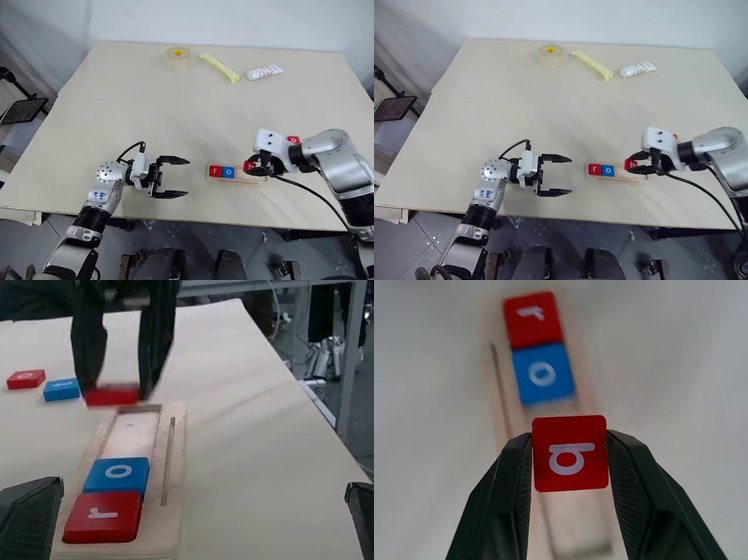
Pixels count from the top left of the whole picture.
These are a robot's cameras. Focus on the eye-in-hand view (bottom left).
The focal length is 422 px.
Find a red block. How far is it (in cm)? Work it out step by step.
Location: (27, 380)
Edges: (7, 381), (45, 378)
Span in pixels = sqrt((45 - 7)^2 + (381 - 378)^2) = 38 px
Real span ≈ 3.6 cm
Depth = focal length * real span / span in pixels = 422 * 3.6 / 38 = 40.0 cm
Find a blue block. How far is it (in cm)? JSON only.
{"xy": [60, 389], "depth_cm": 35.9}
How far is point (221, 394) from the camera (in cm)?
34.4
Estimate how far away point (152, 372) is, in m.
0.24
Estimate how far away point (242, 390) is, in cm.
34.7
